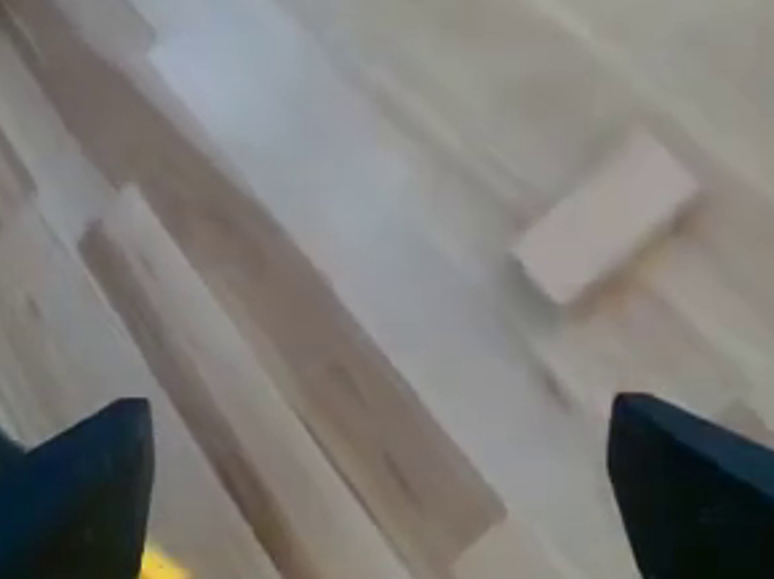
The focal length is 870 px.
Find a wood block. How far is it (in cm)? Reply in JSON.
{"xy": [607, 222], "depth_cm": 29.5}
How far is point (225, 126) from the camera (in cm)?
40.0
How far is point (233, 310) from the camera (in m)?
0.377
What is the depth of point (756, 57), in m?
0.298
